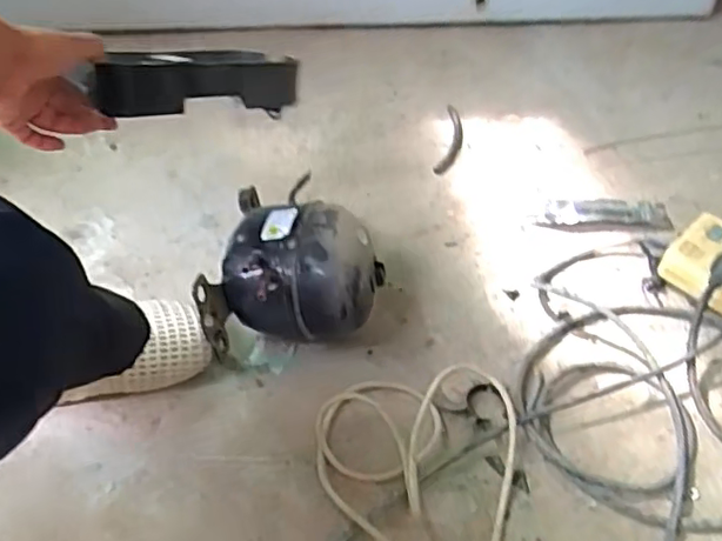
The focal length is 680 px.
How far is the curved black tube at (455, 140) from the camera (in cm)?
96.9
